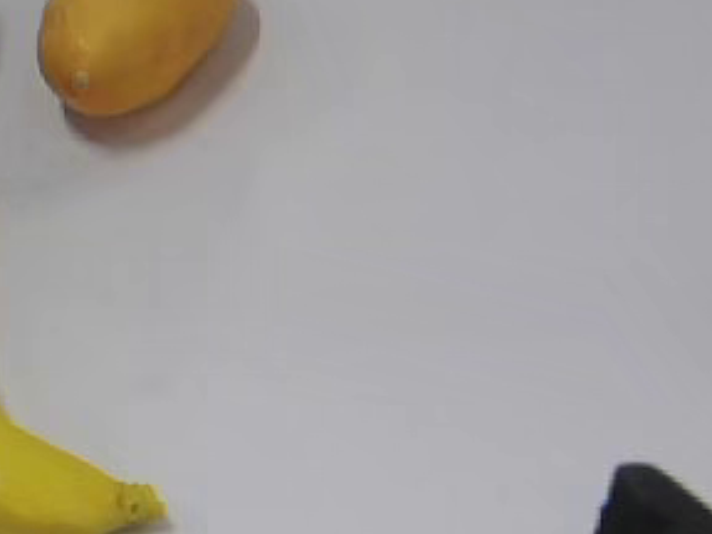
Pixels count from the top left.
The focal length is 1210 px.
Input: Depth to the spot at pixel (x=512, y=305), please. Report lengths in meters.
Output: 0.425
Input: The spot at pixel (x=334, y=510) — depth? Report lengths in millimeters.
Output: 370
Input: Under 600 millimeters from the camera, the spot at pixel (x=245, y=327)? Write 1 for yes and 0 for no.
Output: 1
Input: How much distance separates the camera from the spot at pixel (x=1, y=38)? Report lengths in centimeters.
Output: 52.2
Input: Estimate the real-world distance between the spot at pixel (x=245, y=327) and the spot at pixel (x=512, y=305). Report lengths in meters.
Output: 0.093
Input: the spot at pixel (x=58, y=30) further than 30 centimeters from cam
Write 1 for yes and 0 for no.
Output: 1
